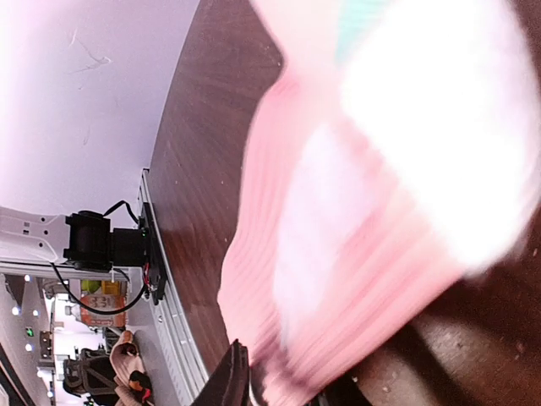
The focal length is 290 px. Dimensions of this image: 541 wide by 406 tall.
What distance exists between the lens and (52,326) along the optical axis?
8.777 feet

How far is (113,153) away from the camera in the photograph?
530 mm

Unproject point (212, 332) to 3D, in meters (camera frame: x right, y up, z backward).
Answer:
(-0.055, -0.117, -0.233)

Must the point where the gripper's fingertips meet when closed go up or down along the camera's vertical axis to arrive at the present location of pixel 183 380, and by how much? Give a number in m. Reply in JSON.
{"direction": "down", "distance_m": 0.159}

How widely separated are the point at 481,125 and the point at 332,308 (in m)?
0.085

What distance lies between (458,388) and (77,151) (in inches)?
25.58

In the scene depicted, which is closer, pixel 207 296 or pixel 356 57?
pixel 356 57

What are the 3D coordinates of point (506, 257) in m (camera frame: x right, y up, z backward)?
(0.073, -0.018, -0.068)

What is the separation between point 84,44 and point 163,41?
0.155m

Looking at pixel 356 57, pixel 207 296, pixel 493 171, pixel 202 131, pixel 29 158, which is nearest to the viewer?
pixel 493 171

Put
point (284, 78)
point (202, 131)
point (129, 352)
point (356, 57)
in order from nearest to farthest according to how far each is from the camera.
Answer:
point (356, 57), point (284, 78), point (202, 131), point (129, 352)

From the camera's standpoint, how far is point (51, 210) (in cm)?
50.9

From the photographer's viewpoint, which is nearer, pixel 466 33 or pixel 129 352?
pixel 466 33

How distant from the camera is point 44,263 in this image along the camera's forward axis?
1.786 ft

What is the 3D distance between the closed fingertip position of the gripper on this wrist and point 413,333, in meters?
0.051

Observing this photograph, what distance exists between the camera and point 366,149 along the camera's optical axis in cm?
11.4

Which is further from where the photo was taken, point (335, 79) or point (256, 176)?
point (256, 176)

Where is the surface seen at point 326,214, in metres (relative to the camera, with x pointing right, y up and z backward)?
(0.023, -0.006, -0.126)

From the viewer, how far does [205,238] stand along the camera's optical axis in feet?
0.840

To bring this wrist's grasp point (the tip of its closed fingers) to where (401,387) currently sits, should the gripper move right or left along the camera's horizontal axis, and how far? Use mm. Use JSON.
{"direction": "right", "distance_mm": 50}

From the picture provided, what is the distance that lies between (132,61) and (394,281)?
55.8 cm

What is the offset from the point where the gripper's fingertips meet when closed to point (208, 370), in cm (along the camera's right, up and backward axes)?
(-6.6, -10.9, -14.8)

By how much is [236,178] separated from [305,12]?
0.430 feet

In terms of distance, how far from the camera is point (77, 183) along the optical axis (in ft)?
1.699

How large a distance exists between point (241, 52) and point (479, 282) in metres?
0.248

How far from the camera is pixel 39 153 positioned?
44.2 cm

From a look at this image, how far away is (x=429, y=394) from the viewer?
80 mm
